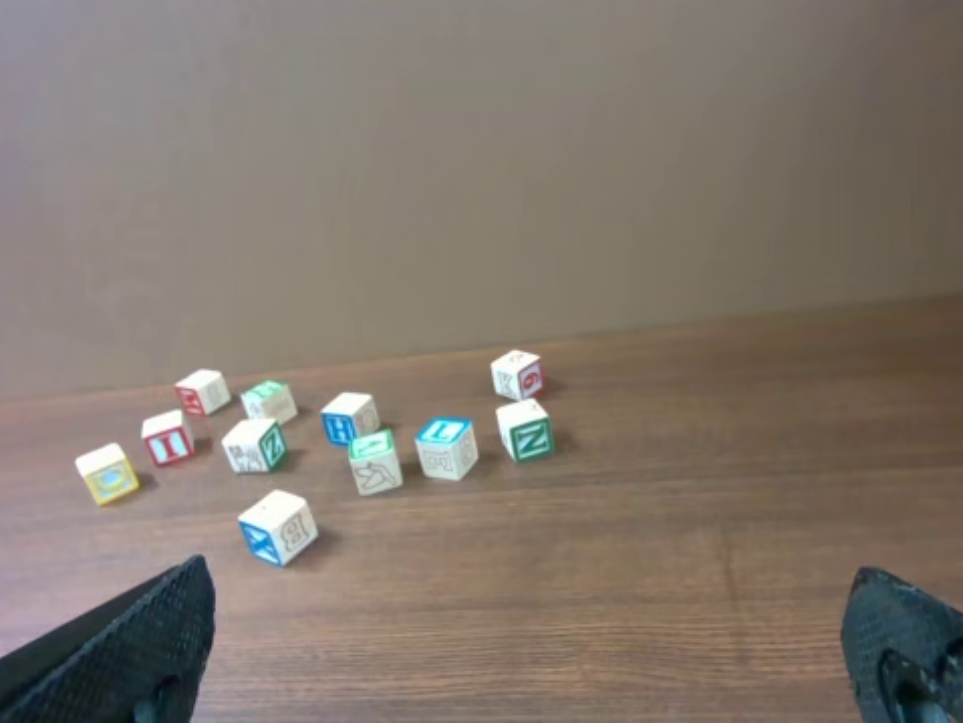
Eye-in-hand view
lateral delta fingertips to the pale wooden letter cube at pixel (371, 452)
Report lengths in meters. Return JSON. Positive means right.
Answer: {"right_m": -0.109}
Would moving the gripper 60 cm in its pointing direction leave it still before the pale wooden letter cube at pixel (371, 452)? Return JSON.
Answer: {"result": false}
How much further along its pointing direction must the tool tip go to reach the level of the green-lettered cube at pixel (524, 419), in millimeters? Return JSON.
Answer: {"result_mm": 321}
